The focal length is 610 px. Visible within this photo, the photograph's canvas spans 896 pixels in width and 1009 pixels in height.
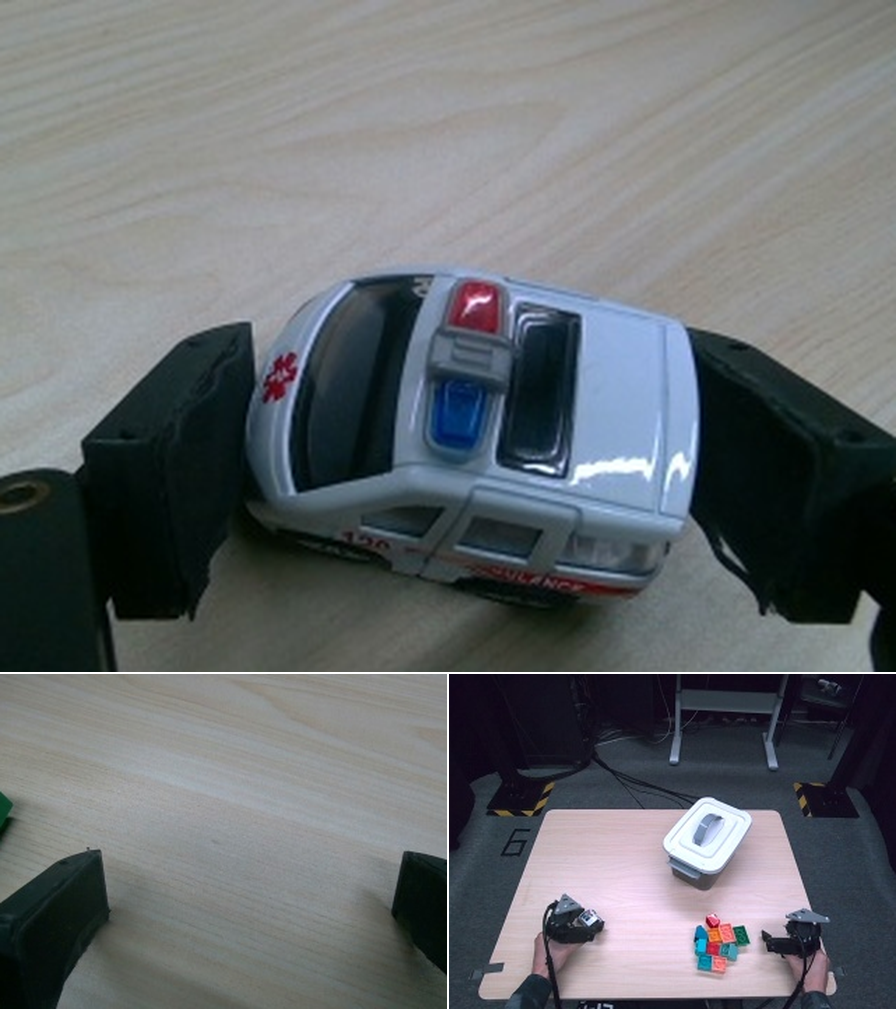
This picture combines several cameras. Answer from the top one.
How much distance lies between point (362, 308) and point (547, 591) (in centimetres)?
4.3

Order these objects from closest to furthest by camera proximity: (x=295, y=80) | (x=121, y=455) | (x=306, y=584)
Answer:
(x=121, y=455) → (x=306, y=584) → (x=295, y=80)

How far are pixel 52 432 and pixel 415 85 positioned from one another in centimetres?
11.3

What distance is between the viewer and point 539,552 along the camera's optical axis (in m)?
0.07

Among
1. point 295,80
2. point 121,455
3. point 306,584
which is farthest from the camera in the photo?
point 295,80

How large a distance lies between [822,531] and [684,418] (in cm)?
1.8

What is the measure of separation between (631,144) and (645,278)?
0.04 meters

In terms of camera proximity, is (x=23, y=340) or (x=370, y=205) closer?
(x=23, y=340)

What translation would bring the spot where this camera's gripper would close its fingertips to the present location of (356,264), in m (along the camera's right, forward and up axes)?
(-0.021, 0.011, 0.022)

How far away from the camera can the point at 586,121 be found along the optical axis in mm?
155

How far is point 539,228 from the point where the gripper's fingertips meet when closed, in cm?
4.2

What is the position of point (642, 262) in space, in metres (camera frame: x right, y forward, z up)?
(0.042, 0.136, 0.016)

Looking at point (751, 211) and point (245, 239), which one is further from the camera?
point (751, 211)

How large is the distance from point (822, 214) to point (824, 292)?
24mm

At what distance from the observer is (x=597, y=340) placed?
0.07 metres

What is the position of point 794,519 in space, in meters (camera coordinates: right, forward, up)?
(0.038, 0.069, -0.020)

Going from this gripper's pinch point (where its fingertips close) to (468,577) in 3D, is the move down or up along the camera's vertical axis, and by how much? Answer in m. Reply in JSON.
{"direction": "down", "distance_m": 0.024}

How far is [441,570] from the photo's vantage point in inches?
3.08

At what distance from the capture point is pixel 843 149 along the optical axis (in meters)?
0.16

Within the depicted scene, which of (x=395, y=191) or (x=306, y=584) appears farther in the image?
(x=395, y=191)

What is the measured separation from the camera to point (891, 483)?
0.07 m

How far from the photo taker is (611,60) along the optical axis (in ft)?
0.55

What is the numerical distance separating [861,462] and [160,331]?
0.11 metres

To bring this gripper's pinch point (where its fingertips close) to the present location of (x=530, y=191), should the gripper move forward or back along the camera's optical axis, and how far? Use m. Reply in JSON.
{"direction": "forward", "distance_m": 0.027}

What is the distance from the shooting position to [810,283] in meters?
0.14

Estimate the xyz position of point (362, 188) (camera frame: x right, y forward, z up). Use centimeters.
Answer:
(-1.9, 13.4, 3.3)

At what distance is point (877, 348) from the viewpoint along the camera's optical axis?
0.440 feet
